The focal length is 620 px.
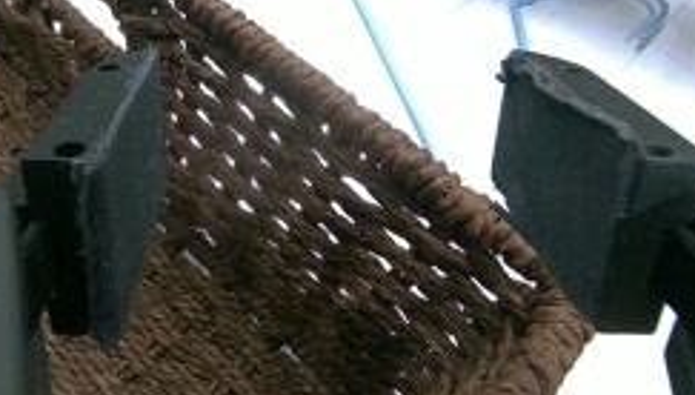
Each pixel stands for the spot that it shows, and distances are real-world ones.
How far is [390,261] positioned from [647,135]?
3.33 inches

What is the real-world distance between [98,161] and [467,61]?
289 millimetres

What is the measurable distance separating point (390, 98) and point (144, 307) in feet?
0.519

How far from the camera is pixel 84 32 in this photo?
214 millimetres

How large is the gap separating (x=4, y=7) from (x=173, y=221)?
10.8cm

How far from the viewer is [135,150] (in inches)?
3.58

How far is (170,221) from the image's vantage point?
241mm

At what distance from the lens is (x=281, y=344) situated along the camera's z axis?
229 mm

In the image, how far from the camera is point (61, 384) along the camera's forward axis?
0.202m

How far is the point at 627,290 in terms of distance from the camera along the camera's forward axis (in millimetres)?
88

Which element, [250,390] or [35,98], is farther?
[35,98]

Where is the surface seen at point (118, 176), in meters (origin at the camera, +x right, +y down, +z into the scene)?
(-0.031, -0.003, 0.083)

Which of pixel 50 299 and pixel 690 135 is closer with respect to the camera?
pixel 50 299

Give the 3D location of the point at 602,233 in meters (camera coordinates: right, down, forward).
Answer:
(0.034, 0.005, 0.087)

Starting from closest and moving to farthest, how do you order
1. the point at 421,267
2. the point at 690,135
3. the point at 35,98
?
the point at 421,267 → the point at 35,98 → the point at 690,135

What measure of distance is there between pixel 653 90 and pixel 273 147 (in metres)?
0.271

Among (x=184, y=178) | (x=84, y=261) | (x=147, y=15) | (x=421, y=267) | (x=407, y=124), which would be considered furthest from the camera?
(x=407, y=124)

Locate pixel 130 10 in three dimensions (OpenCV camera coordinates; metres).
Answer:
(-0.067, -0.058, 0.183)

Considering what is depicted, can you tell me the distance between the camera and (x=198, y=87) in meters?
0.181

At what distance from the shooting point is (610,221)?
8.5 cm

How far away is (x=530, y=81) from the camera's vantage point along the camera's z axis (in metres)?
0.103

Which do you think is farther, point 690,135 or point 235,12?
point 690,135

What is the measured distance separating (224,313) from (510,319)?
12.4 centimetres
